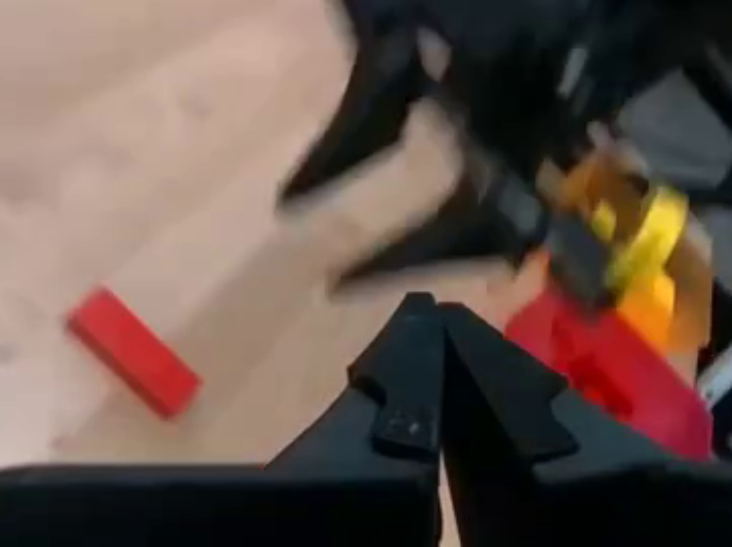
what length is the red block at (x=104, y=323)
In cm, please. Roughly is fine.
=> 8
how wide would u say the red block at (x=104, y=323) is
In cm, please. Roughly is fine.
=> 3
